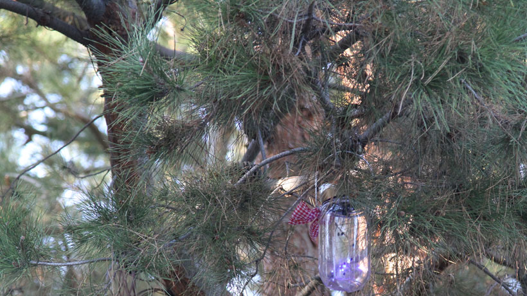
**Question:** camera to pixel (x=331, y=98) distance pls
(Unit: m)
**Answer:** 1.78

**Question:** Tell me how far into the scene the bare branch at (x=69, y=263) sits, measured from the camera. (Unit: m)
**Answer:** 1.74

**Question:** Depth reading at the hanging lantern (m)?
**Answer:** 1.78

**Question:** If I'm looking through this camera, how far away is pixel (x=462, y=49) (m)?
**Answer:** 1.49

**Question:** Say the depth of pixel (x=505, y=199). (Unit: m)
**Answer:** 1.71

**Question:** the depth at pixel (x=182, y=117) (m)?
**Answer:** 1.72

